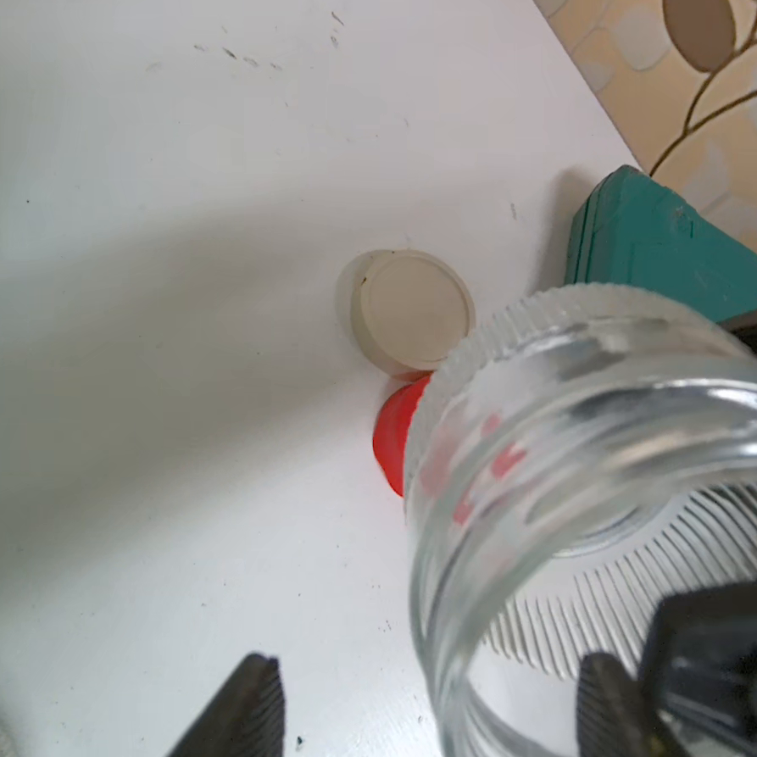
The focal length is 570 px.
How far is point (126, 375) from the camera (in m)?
0.29
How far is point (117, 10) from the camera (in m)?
0.36
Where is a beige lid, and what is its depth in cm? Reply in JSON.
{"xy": [409, 307], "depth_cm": 35.4}
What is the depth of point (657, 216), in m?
0.42
